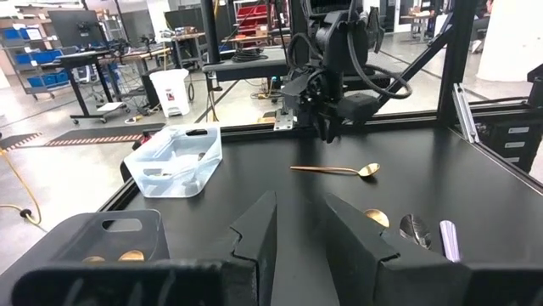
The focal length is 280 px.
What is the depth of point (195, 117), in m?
3.569
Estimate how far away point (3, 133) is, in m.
3.852
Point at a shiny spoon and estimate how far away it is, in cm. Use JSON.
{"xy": [370, 169], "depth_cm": 52.2}
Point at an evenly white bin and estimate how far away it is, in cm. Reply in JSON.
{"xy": [168, 80], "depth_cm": 344.7}
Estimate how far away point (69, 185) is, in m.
2.367
